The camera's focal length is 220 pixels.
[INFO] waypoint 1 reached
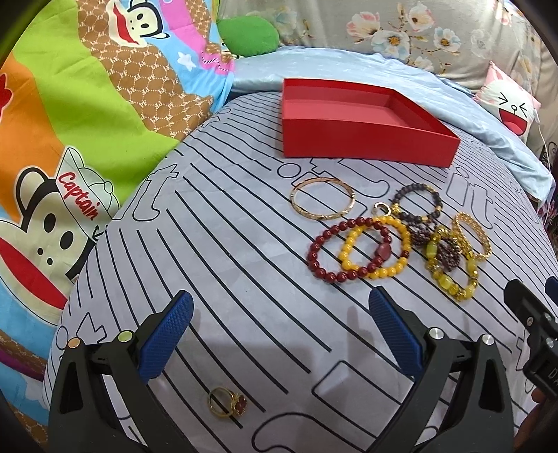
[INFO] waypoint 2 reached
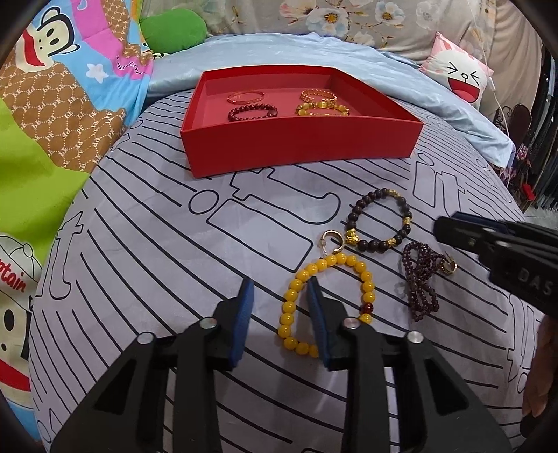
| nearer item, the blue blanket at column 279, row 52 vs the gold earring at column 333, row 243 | the gold earring |
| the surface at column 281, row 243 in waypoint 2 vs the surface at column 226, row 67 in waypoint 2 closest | the surface at column 281, row 243 in waypoint 2 |
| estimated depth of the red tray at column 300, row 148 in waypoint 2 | 0.18 m |
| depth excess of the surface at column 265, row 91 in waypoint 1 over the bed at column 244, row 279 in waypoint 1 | 0.28 m |
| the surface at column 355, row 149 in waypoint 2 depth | 0.19 m |
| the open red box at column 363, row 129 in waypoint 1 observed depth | 0.21 m |
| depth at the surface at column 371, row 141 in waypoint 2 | 0.19 m |
